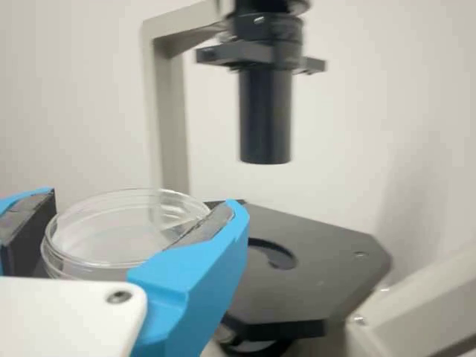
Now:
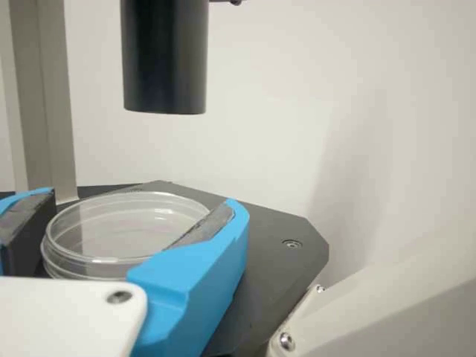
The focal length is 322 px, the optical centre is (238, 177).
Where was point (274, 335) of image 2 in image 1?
[349, 316]
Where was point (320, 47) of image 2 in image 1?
[377, 103]
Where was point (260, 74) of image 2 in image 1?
[325, 125]
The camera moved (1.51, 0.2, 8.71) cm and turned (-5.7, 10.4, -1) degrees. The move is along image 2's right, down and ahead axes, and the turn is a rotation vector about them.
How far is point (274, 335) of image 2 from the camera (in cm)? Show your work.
In image 1: (349, 316)
Lens distortion: small
Corrected for the turn = (349, 316) rotated by (5.7, -10.4, 1) degrees = (282, 276)
Parallax in y = 276 - 335 = -59 px
Pixels from centre = 276 - 177 = 99 px
Depth = (focal length × move down - pixels from centre × move ahead) / parallax = (322 × 0.2 - 99 × 8.71) / (-59) = (64.4 - 862.29) / (-59) = -797.89 / (-59) = 13.5 cm
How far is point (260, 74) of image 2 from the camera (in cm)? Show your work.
In image 1: (325, 125)
Lens distortion: small
Corrected for the turn = (325, 125) rotated by (5.7, -10.4, 1) degrees = (267, 95)
Parallax in y = 95 - 74 = 21 px
Pixels from centre = 95 - 177 = -82 px
Depth = (focal length × move down - pixels from centre × move ahead) / parallax = (322 × 0.2 - (-82) × 8.71) / 21 = (64.4 - (-714.22)) / 21 = 778.62 / 21 = 37.1 cm
